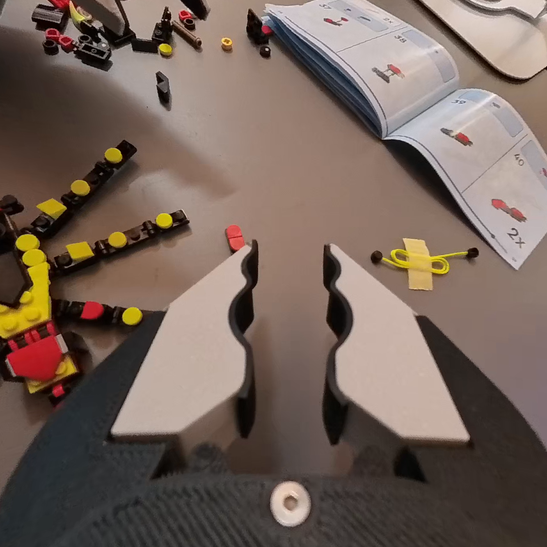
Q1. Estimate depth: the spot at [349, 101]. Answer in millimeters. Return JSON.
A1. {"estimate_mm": 236}

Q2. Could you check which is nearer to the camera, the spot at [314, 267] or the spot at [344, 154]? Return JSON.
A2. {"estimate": "spot at [314, 267]"}

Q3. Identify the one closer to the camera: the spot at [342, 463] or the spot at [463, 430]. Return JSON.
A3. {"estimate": "spot at [463, 430]"}

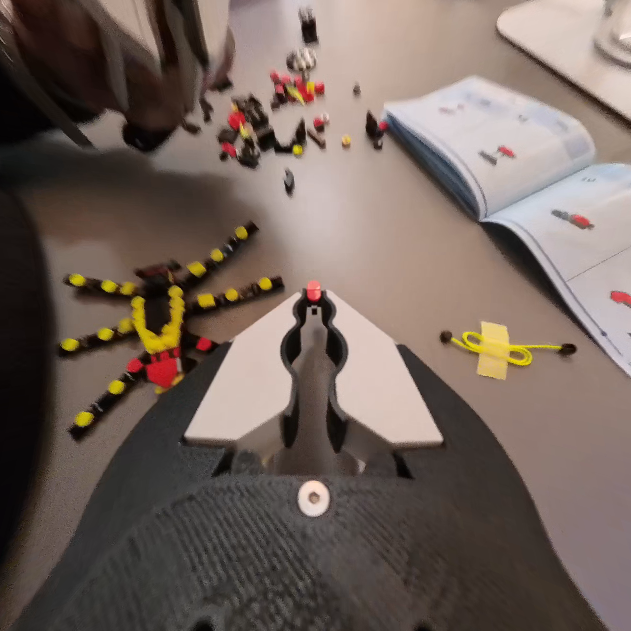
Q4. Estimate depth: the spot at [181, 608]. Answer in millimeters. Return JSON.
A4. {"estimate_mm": 38}

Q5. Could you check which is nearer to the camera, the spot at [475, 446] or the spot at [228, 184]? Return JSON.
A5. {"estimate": "spot at [475, 446]"}

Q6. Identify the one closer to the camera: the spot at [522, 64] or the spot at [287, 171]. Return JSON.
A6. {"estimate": "spot at [287, 171]"}

